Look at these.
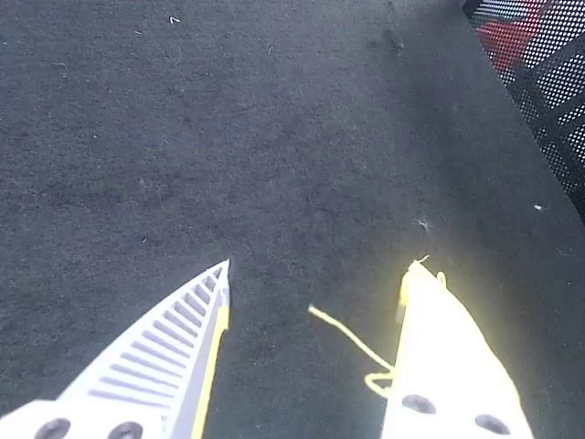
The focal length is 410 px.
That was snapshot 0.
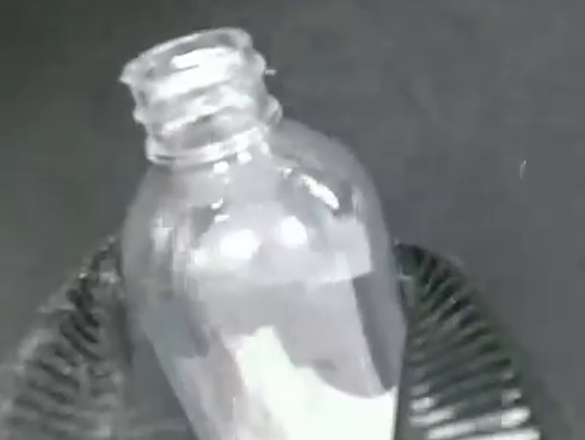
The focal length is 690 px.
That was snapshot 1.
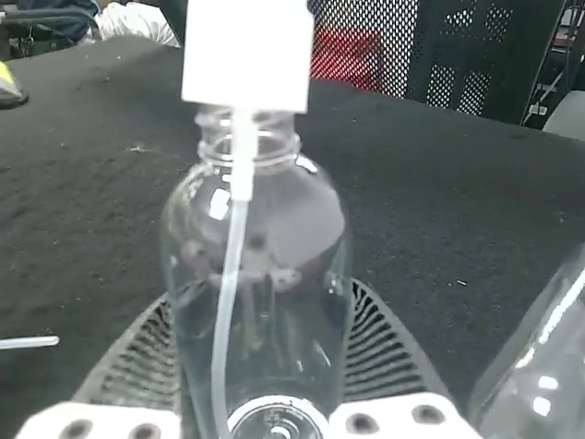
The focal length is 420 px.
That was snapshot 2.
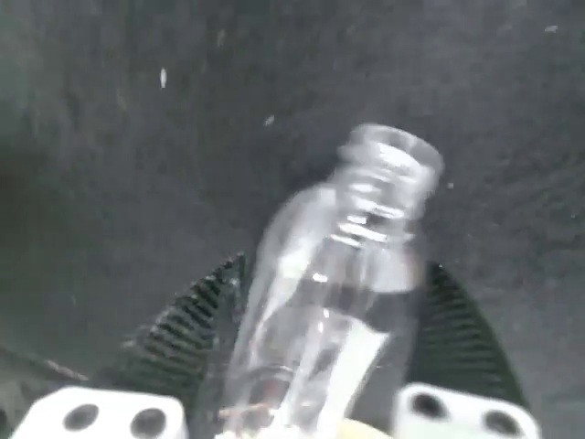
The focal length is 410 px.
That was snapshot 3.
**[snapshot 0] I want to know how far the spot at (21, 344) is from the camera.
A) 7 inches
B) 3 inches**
A

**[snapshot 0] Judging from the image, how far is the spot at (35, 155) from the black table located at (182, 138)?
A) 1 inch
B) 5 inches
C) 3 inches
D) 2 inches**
C

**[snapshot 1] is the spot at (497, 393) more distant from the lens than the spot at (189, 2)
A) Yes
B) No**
B

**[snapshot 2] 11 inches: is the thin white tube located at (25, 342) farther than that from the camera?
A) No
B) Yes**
A

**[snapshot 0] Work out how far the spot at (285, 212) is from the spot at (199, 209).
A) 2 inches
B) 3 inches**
A

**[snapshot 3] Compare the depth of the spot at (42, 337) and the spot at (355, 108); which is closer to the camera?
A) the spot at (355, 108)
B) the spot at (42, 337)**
A

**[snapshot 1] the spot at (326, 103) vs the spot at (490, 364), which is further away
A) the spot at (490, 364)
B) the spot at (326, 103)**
B

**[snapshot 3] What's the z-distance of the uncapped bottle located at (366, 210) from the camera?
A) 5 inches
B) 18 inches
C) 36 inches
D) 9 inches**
A

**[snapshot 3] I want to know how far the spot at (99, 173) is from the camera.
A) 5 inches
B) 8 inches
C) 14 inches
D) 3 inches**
A

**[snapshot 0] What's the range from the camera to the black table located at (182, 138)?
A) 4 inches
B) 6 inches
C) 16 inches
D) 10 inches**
D

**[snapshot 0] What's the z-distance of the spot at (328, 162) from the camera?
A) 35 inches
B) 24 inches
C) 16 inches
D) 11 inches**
D

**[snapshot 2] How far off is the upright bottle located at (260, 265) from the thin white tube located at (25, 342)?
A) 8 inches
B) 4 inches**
B

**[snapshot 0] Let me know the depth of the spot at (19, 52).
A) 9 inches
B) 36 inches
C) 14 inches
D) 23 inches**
A

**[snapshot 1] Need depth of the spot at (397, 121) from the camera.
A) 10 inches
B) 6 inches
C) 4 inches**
B

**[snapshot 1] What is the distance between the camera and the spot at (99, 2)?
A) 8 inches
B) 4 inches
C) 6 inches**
C

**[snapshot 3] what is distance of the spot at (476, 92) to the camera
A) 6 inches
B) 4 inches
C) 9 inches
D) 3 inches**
B

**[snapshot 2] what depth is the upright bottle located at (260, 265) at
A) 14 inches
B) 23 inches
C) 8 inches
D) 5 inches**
D

